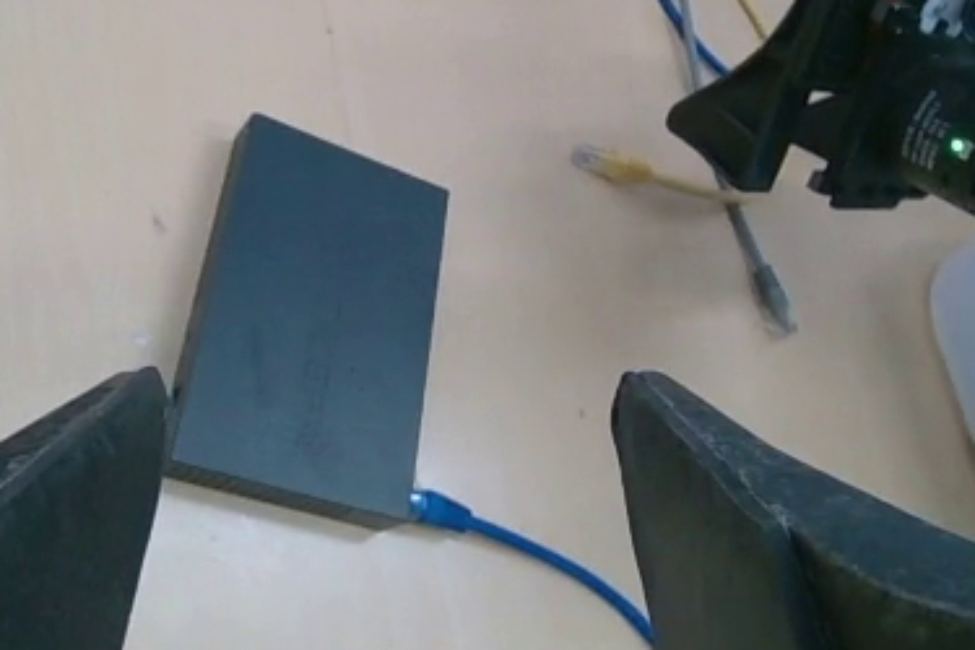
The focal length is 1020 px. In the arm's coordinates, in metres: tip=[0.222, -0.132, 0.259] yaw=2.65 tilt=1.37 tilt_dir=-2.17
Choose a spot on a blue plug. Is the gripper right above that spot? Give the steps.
Blue plug: pixel (419, 505)
Going straight down, the gripper lands at: (75, 609)
Error right in the picture ≈ 0.128 m
Error up in the picture ≈ 0.048 m
Picture right, in the arm's axes = (cos(yaw), sin(yaw)) = (cos(2.65), sin(2.65)) = (-0.882, 0.472)
Picture up, in the arm's axes = (-sin(yaw), cos(yaw)) = (-0.472, -0.882)
Move = error right · picture right + error up · picture up = 0.128 · (-0.882, 0.472) + 0.048 · (-0.472, -0.882) = (-0.136, 0.018) m
Target = tip + move = (0.222, -0.132) + (-0.136, 0.018) = (0.086, -0.114) m
Distance to move = √((-0.136)² + 0.018²) = 0.137 m
Lined up (within 0.02 m)? 0.137 ≥ 0.02, so no
